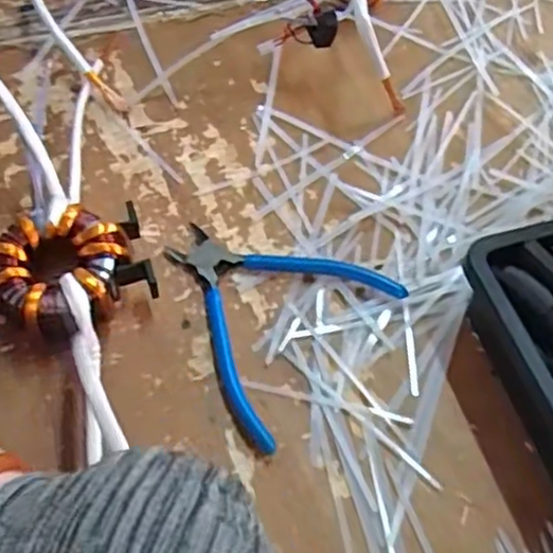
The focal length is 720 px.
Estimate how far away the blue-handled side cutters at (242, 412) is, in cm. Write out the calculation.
Opposite edges: (398, 281), (253, 451)
Actual size ≈ 14.1 cm
Apparent size = √((398 - 253)² + (451 - 281)²) = 223 px
Distance = focal length × actual size / apparent size = 720 × 14.1 / 223 = 45.5 cm
